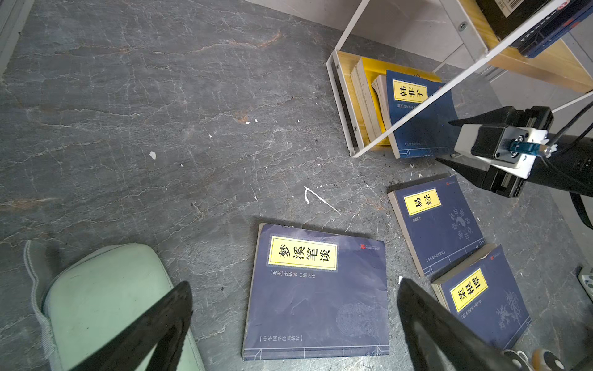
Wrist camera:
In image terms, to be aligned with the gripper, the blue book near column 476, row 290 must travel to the left.
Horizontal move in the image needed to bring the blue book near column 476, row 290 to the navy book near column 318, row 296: left.
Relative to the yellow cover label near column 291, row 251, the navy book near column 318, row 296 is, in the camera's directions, 0.033 m right, 0.051 m down and 0.004 m back.
